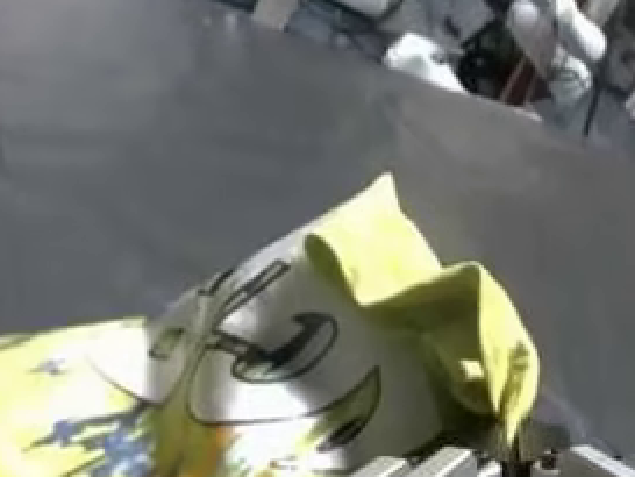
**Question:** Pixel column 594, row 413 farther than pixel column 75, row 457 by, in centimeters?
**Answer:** Around 16 cm deeper.

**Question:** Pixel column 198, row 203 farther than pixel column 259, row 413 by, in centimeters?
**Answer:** Around 13 cm deeper.

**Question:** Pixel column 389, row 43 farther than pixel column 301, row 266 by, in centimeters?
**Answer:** Around 267 cm deeper.

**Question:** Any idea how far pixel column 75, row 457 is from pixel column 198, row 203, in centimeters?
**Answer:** Looks like 16 cm.

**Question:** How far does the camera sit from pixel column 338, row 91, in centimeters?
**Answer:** 57 cm, roughly.

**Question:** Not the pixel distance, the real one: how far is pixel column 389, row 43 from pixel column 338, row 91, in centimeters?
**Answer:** 248 cm or so.

